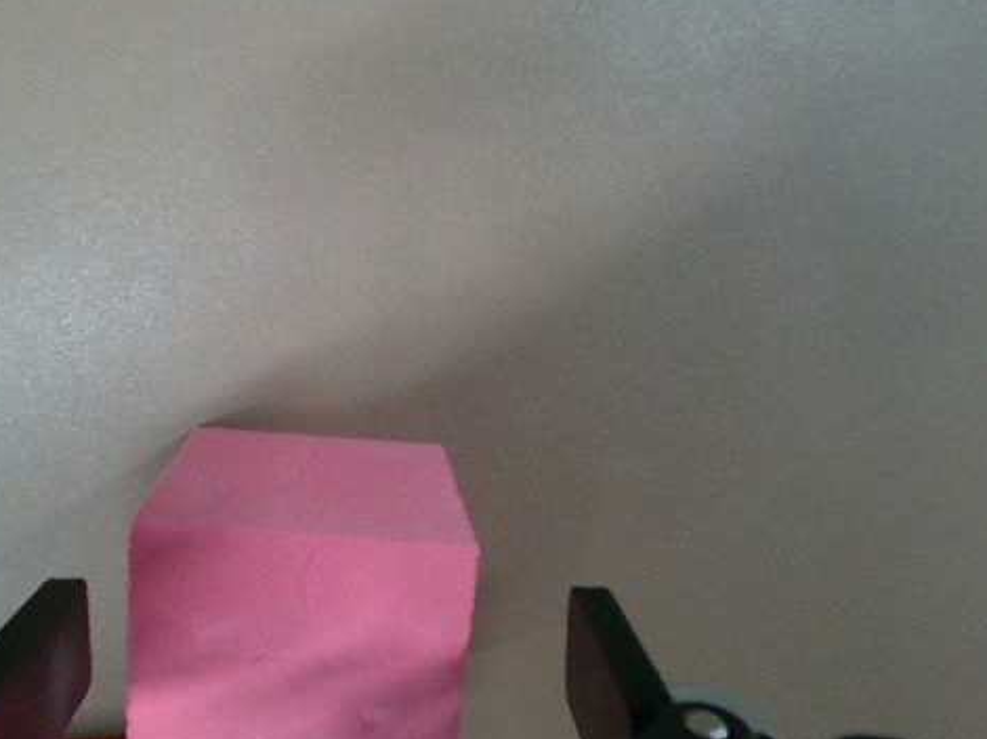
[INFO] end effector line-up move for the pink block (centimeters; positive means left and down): 0.2, -2.3
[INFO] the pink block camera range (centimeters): 13.9
